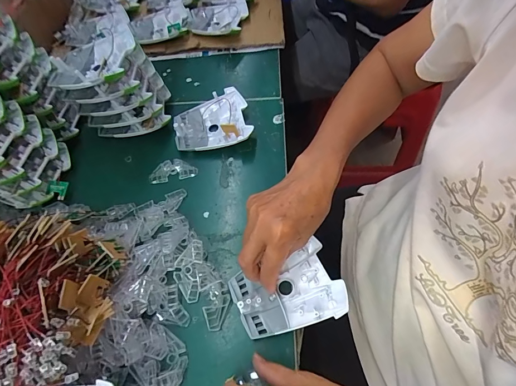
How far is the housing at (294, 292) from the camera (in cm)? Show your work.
Edge pixels: (245, 329), (343, 281)
Actual size ≈ 11.6 cm
Size in the image = sqrt((343 - 245)^2 + (329 - 281)^2) = 109 px
Focal length ≈ 320 px
Distance = focal length * actual size / size in the image = 320 * 11.6 / 109 = 34.1 cm
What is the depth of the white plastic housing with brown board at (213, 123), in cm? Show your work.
Edge pixels: (173, 129), (247, 104)
Actual size ≈ 11.4 cm
Size in the image = sqrt((247 - 173)^2 + (129 - 104)^2) = 78 px
Distance = focal length * actual size / size in the image = 320 * 11.4 / 78 = 46.8 cm
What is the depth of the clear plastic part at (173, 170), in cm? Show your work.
Edge pixels: (148, 178), (197, 169)
Actual size ≈ 7.0 cm
Size in the image = sqrt((197 - 148)^2 + (178 - 169)^2) = 50 px
Distance = focal length * actual size / size in the image = 320 * 7.0 / 50 = 44.8 cm
